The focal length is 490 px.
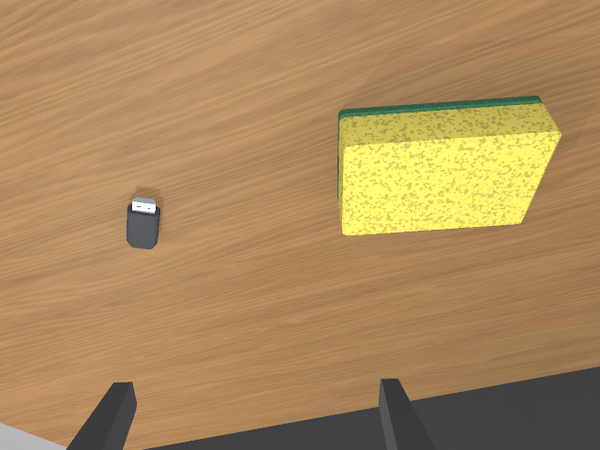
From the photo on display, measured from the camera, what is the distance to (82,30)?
8.96 inches

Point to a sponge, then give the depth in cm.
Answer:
(442, 164), 25.8 cm

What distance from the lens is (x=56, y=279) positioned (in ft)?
1.241

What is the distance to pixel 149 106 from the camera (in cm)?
26.1

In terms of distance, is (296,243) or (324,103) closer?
(324,103)

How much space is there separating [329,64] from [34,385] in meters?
0.480

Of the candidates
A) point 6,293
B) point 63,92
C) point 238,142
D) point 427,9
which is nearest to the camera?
point 427,9

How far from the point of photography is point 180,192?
1.023 feet

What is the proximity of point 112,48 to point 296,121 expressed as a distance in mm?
100

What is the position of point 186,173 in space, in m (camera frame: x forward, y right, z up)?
(0.300, -0.069, 0.031)

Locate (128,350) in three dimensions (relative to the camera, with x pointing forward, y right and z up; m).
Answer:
(0.472, -0.164, -0.120)

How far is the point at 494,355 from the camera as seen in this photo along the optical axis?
0.520 meters

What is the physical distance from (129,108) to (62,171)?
0.067 meters

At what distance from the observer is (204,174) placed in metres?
0.301

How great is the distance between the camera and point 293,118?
0.272 meters

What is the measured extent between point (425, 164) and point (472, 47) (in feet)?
0.201

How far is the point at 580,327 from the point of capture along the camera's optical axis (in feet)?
1.574

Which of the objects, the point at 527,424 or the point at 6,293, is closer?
the point at 6,293

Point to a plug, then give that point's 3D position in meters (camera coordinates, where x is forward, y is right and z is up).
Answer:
(142, 223), at (0.318, -0.102, 0.001)
